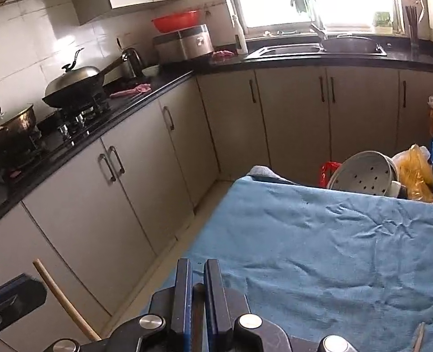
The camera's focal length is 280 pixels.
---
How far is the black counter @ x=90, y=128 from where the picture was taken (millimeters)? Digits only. 1009
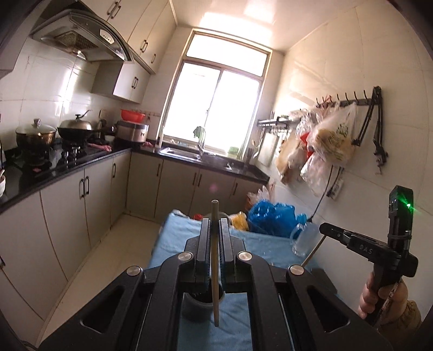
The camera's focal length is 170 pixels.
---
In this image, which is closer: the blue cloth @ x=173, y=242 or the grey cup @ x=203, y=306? grey cup
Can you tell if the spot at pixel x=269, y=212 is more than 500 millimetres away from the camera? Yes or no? Yes
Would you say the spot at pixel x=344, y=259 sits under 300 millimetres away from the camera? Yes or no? No
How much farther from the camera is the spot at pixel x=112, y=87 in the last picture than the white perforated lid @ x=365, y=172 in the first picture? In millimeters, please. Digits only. 363
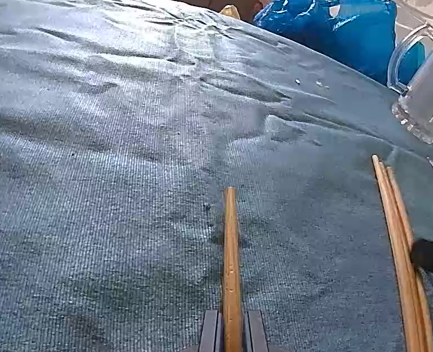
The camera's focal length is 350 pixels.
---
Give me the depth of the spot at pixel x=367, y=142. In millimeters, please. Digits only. 309
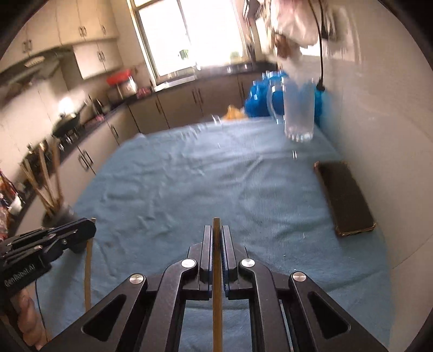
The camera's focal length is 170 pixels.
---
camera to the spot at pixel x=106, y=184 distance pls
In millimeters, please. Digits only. 408
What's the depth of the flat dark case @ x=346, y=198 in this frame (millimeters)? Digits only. 210
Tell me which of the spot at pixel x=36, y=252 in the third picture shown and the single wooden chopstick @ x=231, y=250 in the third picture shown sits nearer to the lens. spot at pixel x=36, y=252 in the third picture shown
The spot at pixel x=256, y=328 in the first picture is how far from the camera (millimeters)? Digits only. 74
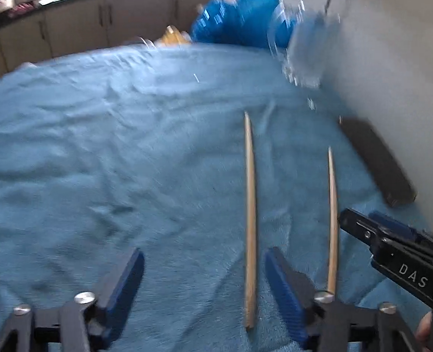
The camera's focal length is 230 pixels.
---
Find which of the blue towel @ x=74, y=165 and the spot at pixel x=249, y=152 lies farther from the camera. spot at pixel x=249, y=152
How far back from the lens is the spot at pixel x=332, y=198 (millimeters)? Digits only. 231
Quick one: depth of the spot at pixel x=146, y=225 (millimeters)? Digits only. 182
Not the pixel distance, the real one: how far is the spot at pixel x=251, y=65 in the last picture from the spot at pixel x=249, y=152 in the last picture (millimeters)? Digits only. 245
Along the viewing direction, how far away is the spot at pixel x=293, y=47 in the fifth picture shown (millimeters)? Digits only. 367
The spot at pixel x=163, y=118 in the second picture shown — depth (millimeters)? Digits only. 2041
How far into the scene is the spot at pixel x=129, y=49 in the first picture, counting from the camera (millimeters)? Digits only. 1601
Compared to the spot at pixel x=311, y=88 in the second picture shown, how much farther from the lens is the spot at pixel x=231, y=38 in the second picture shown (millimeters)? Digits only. 623
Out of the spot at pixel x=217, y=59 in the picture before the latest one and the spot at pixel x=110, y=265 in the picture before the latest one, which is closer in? spot at pixel x=110, y=265 in the picture before the latest one
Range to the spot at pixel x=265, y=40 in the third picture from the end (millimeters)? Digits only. 414
